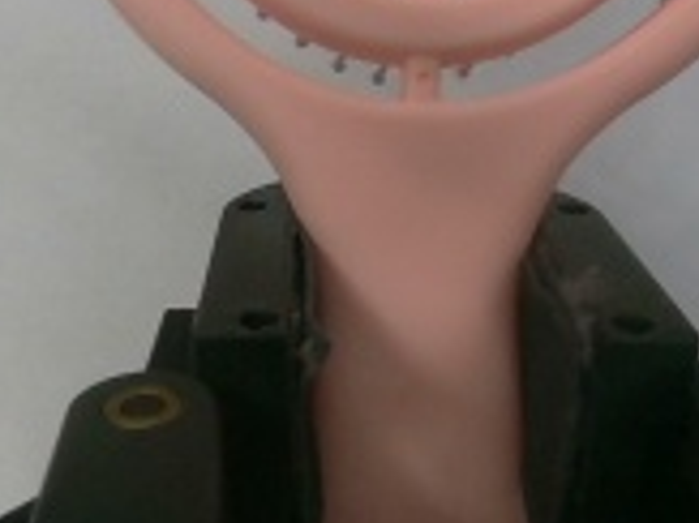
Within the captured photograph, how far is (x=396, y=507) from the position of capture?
0.076 meters

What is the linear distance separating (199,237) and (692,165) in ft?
0.300

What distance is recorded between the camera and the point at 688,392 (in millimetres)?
63

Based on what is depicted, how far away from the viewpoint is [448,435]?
7.6 cm

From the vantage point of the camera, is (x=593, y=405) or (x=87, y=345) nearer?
(x=593, y=405)

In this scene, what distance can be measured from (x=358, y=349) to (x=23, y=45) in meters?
0.136

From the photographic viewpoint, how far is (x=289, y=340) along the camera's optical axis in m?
0.063

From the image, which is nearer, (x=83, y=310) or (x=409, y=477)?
(x=409, y=477)

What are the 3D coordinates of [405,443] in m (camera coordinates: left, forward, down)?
(-0.004, 0.075, 0.014)

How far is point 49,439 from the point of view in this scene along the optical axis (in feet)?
0.504

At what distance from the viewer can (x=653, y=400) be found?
63mm

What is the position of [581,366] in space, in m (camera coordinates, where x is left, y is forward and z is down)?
(-0.015, 0.063, 0.007)

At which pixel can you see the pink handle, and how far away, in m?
(413, 409), 0.075 m

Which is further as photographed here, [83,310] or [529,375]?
[83,310]

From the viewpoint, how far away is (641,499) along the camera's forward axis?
0.067 m

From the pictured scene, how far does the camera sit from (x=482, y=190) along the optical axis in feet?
0.236
